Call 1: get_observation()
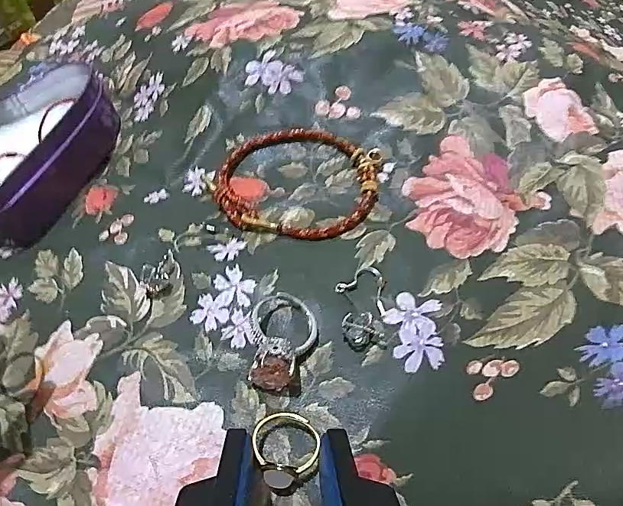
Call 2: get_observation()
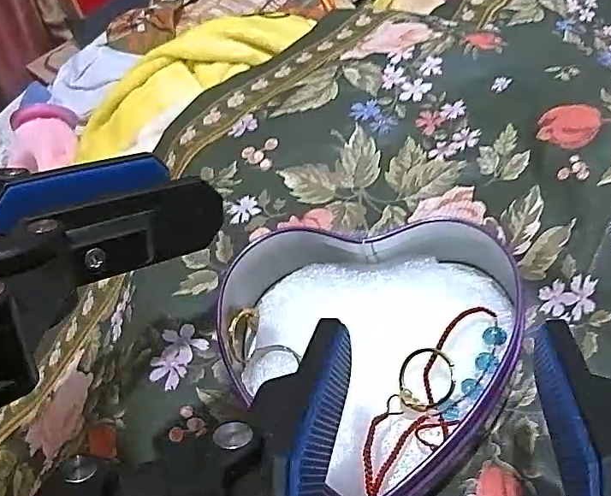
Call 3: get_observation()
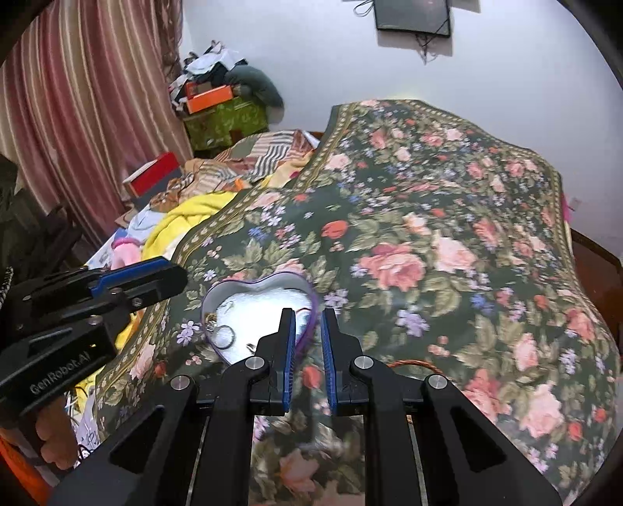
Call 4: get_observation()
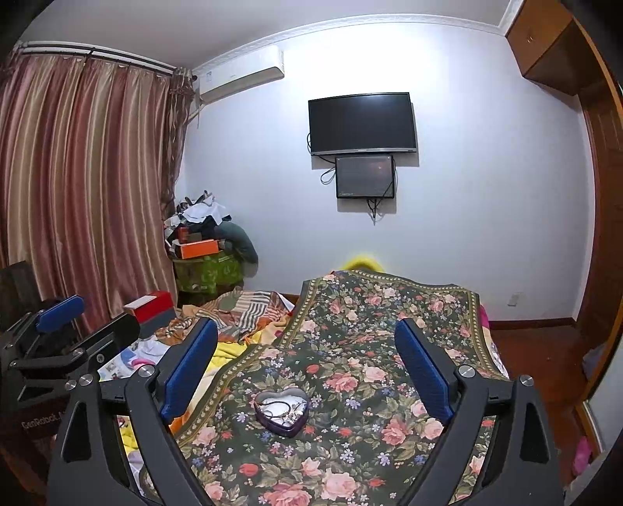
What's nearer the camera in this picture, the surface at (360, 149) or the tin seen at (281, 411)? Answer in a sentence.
Measured from the camera, the closer of the surface at (360, 149) and the tin seen at (281, 411) is the tin seen at (281, 411).
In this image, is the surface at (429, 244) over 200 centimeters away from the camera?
No
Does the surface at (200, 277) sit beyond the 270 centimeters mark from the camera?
No
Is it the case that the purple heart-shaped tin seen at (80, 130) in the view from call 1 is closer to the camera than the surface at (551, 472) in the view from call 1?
No
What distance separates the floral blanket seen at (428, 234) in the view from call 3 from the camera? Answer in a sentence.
Along the camera's viewing axis, the floral blanket seen at (428, 234) in the view from call 3 is 24.4 centimeters out.
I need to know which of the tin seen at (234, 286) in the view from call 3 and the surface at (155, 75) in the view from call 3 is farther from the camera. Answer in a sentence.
Of the tin seen at (234, 286) in the view from call 3 and the surface at (155, 75) in the view from call 3, the more remote from the camera is the surface at (155, 75) in the view from call 3.
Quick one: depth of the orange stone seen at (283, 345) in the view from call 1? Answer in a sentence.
From where the picture was taken, the orange stone seen at (283, 345) in the view from call 1 is about 14.5 centimeters away.
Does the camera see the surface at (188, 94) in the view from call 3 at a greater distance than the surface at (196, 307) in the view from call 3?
Yes
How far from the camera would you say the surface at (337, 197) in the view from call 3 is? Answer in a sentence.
Measured from the camera, the surface at (337, 197) in the view from call 3 is 31.6 centimeters away.
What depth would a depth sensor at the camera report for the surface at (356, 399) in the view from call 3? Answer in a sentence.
The distance between the camera and the surface at (356, 399) in the view from call 3 comes out to 6.6 centimeters.
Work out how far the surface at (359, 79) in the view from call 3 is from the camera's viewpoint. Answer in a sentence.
From the lens, the surface at (359, 79) in the view from call 3 is about 110.8 centimeters away.
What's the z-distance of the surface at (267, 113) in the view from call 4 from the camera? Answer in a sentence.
The camera is separated from the surface at (267, 113) in the view from call 4 by 170.4 centimeters.
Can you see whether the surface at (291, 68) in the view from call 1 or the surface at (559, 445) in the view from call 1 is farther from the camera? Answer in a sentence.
Of the surface at (291, 68) in the view from call 1 and the surface at (559, 445) in the view from call 1, the one sitting further away is the surface at (291, 68) in the view from call 1.
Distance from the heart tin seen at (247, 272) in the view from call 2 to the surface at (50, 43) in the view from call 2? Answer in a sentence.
A string stretched from the surface at (50, 43) in the view from call 2 to the heart tin seen at (247, 272) in the view from call 2 would measure 163.0 centimeters.
